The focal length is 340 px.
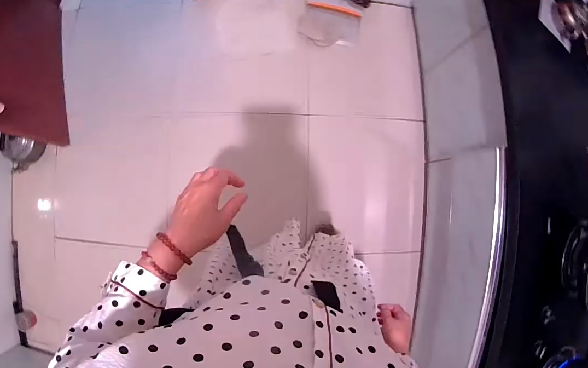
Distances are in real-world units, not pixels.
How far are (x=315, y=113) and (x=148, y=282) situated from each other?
3.782 feet

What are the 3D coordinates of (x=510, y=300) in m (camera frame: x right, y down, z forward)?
(0.592, 0.312, 0.730)

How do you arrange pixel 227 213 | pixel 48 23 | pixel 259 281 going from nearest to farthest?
pixel 259 281
pixel 227 213
pixel 48 23

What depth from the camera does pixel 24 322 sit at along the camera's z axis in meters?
1.14

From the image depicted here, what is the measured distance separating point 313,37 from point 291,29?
10.3 cm

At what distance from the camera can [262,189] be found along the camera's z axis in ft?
4.62

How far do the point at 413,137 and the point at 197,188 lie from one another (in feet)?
4.12

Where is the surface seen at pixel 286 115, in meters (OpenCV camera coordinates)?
(-0.030, -0.287, 1.399)

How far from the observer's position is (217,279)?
1.877ft

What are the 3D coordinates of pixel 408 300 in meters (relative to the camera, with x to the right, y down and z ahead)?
(0.546, 0.543, 1.451)

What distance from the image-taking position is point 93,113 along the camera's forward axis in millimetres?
1323

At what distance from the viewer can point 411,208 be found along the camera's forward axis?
4.711 feet

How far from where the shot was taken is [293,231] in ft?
2.79

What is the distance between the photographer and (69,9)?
1.26m

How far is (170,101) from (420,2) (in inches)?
47.58

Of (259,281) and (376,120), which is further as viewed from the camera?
(376,120)

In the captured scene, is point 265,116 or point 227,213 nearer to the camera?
point 227,213

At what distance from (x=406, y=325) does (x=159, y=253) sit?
1.662 ft

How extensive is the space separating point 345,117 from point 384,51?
0.38 m

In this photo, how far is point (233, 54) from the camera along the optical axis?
4.427ft

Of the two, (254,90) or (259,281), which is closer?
(259,281)

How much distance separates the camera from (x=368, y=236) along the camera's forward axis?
1.41 metres

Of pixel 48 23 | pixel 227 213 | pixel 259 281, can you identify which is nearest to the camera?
pixel 259 281
